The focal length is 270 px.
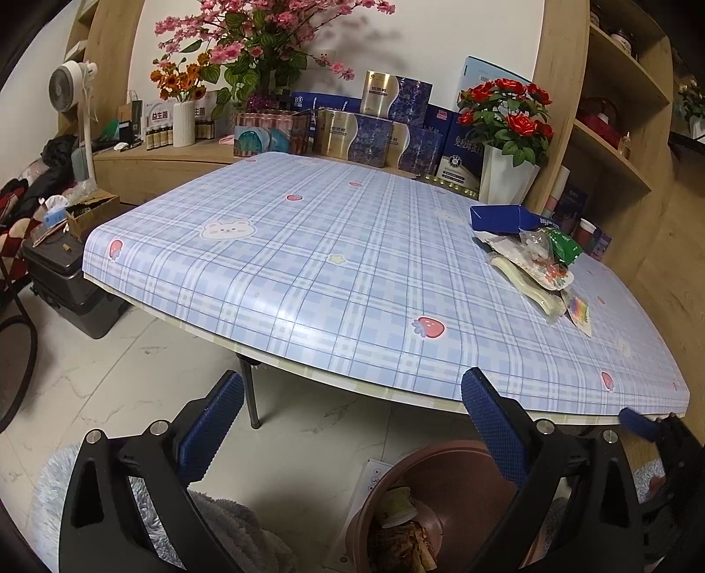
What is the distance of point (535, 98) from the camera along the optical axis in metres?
0.464

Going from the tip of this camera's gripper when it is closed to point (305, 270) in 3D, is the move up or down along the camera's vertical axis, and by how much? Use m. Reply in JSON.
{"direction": "up", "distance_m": 0.056}

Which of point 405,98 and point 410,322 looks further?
point 405,98

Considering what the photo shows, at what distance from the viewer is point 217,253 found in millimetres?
251

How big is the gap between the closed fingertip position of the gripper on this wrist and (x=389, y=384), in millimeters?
82

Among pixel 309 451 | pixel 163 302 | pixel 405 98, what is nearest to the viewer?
pixel 163 302

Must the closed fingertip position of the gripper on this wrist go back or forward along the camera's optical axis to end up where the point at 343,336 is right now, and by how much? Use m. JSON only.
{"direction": "forward", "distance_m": 0.078}

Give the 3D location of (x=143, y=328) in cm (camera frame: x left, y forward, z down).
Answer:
(67.5, 68.9, 11.5)

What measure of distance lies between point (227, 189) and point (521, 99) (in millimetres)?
704

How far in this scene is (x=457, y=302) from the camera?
26.2cm

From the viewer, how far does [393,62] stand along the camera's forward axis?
0.733 meters

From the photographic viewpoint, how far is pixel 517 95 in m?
0.447

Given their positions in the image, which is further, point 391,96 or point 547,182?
point 391,96

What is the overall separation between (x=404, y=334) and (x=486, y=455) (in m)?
0.246

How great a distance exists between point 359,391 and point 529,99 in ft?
2.470

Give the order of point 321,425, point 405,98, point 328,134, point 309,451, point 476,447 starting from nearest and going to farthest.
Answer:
point 476,447, point 309,451, point 321,425, point 405,98, point 328,134

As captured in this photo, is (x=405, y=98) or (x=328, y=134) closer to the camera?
(x=405, y=98)

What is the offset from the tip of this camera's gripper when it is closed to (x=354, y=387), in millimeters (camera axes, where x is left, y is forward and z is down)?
(-3, 73, 39)

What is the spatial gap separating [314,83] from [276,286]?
3.422ft

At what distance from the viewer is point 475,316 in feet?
0.819

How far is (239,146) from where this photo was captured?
2.272ft

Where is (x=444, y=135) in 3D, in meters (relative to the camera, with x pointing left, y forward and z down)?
(-0.322, 0.777, -0.542)

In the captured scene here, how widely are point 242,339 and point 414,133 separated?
83.6 centimetres

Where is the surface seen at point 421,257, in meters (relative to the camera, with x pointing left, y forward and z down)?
(-0.085, 0.319, -0.043)

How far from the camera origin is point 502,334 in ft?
0.770

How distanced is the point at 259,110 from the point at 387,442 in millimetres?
1112

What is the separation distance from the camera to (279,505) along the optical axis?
43.4cm
